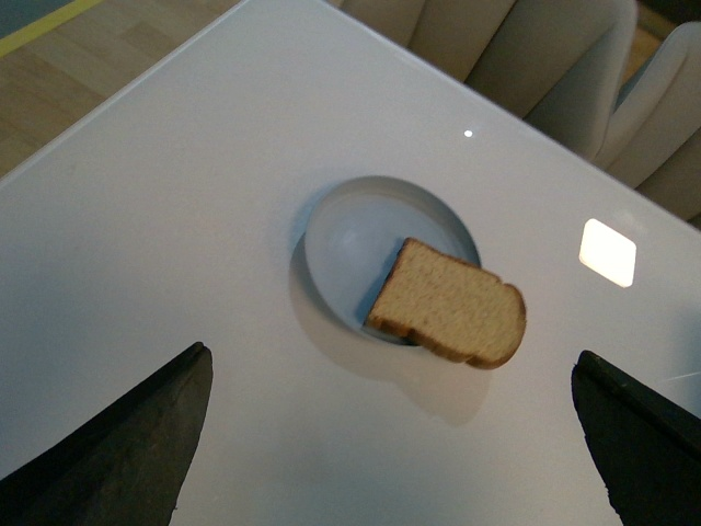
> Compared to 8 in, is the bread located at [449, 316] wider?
no
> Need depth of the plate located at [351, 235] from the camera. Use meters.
0.471 m
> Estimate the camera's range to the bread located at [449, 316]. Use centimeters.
42.0 cm
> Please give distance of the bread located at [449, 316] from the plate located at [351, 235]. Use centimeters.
13.5 cm
